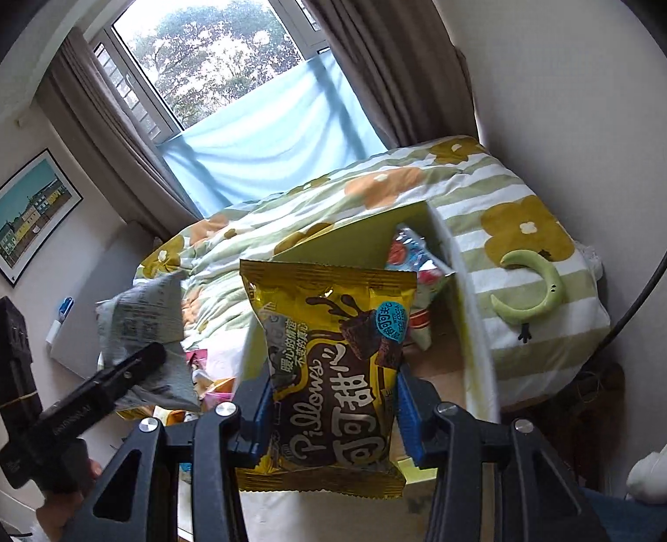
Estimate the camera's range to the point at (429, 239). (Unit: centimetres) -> 34.8 centimetres
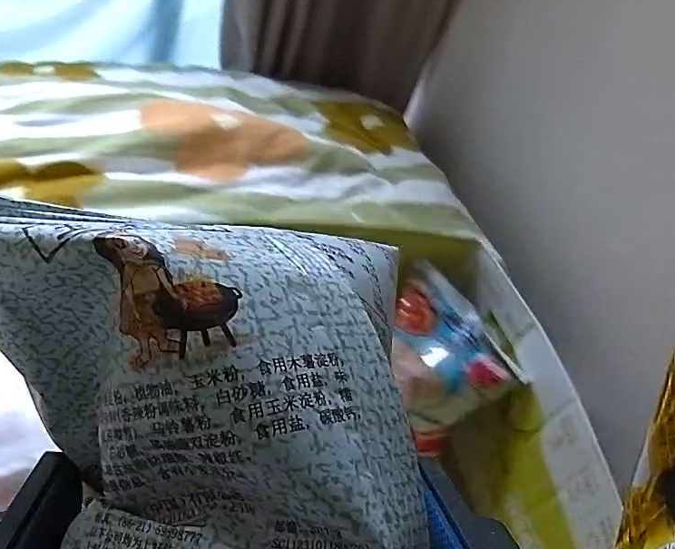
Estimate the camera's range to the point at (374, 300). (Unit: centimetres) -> 10.3 centimetres
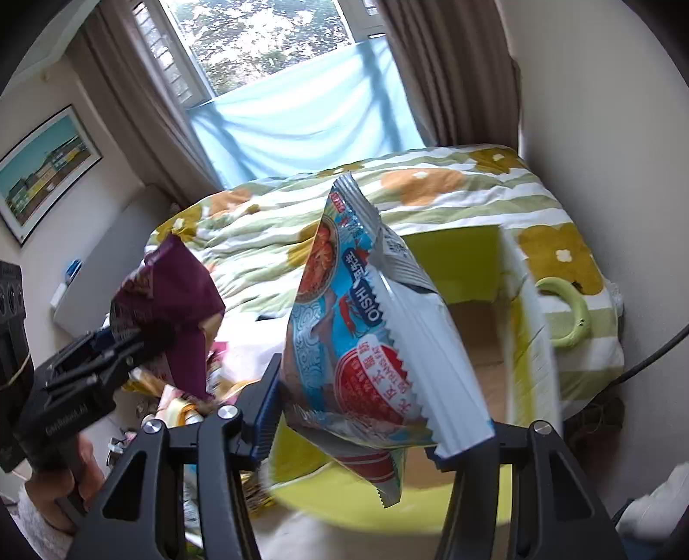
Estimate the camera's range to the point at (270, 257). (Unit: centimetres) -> 92.3 centimetres
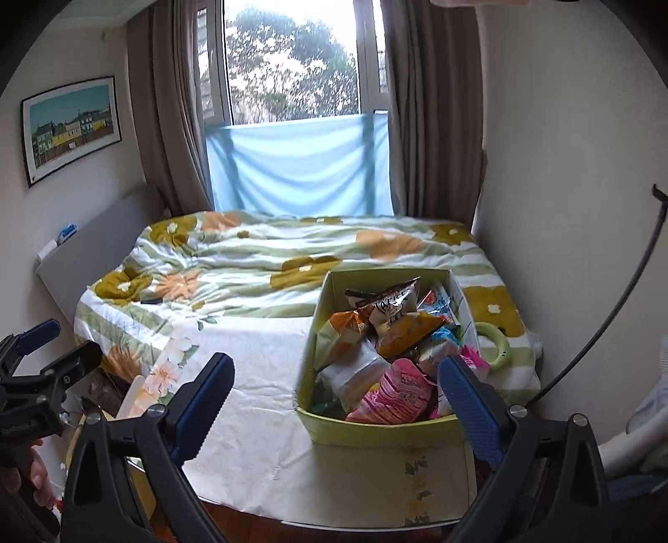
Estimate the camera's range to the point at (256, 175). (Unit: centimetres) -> 156.6 centimetres
